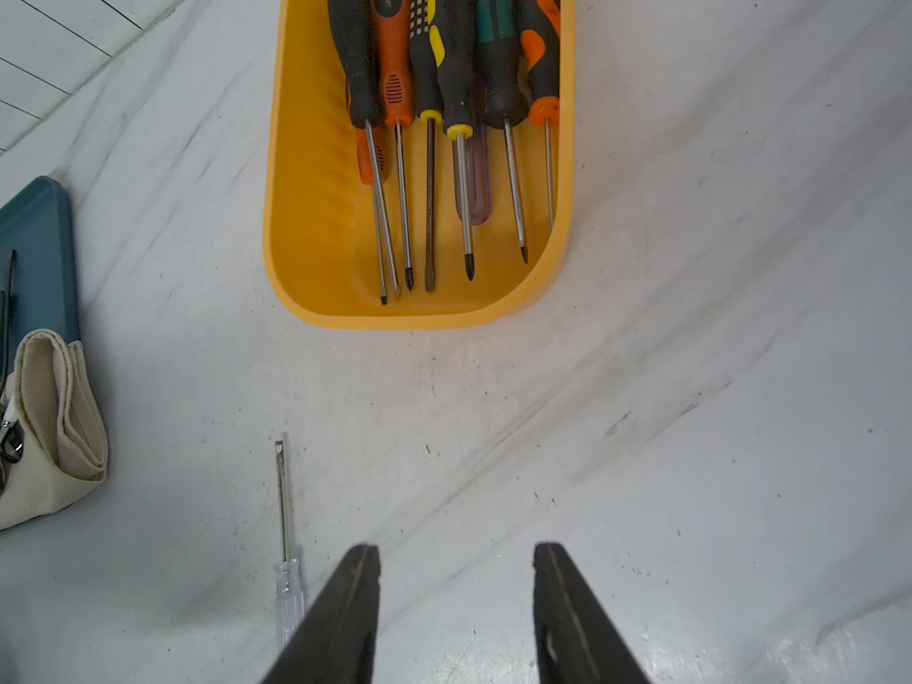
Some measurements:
Query: Which half of the photo should I crop off to keep the part of the yellow-orange plastic storage box @ (317, 220), left or right?
Result: right
Query: If I flick the yellow-orange plastic storage box @ (317, 220) sideways toward whichever left-or-right border of the image is farthest, does it go right or left?
Result: right
